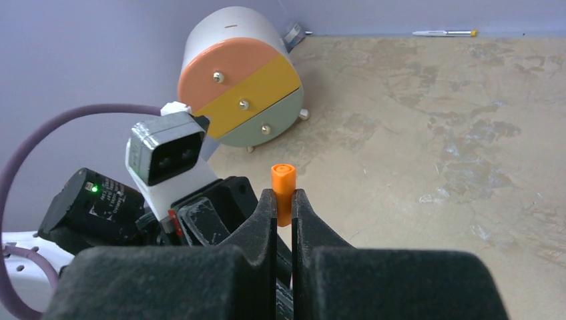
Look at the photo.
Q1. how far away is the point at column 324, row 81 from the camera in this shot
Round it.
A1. Roughly 69cm from the viewpoint.

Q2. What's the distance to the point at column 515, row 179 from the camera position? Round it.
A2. About 38cm.

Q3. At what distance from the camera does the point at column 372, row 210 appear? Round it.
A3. Somewhere near 46cm.

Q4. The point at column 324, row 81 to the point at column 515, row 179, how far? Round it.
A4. It comes to 44cm.

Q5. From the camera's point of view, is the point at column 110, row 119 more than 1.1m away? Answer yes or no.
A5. no

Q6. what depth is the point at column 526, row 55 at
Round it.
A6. About 46cm.

